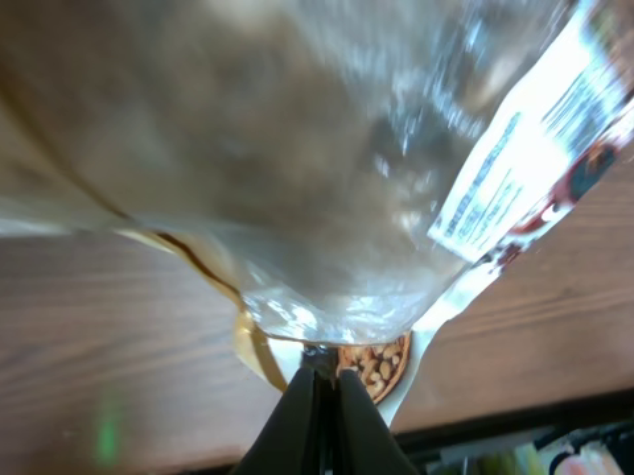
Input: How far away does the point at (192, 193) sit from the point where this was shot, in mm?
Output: 91 millimetres.
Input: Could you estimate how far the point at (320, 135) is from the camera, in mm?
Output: 85 millimetres.
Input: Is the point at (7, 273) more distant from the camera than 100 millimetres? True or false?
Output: True.
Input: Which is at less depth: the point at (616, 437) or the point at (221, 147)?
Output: The point at (221, 147).
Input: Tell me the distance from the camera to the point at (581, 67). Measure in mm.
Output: 81 millimetres.
